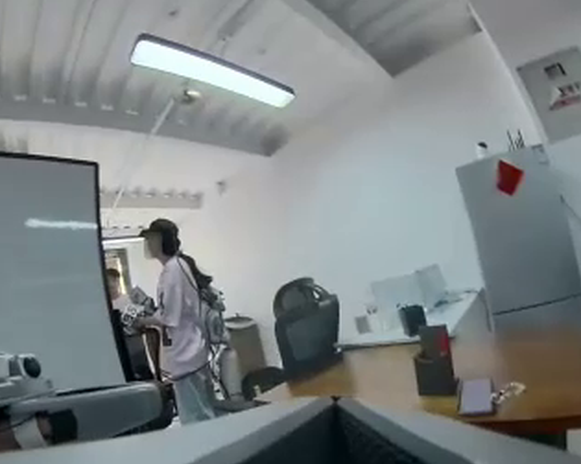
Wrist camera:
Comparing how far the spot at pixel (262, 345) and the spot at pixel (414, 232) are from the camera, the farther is the spot at pixel (262, 345).
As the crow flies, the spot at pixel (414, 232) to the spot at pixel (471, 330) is 3.7 ft.
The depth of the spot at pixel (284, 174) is 10.6 ft.
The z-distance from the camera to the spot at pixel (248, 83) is 6.2 ft.
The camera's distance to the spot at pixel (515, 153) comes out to 3.9 ft.
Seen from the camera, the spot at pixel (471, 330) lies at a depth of 3.8 ft.
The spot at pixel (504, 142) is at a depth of 5.5 ft.
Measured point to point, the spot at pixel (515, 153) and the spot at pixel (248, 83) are 5.8 ft apart.
